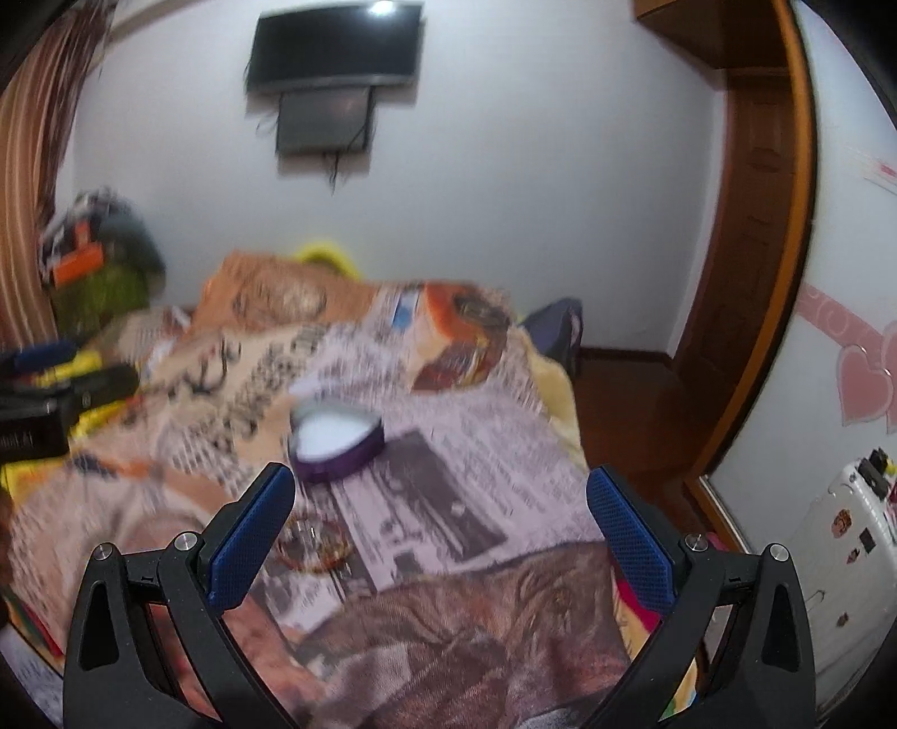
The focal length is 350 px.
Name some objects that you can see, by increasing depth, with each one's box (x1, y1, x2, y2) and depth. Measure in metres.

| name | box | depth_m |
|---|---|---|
| patterned bed sheet | [7, 253, 646, 729] | 0.212 |
| purple heart-shaped box | [289, 399, 385, 484] | 0.330 |
| yellow round object | [292, 241, 362, 280] | 1.440 |
| dark blue bag | [523, 298, 583, 379] | 1.469 |

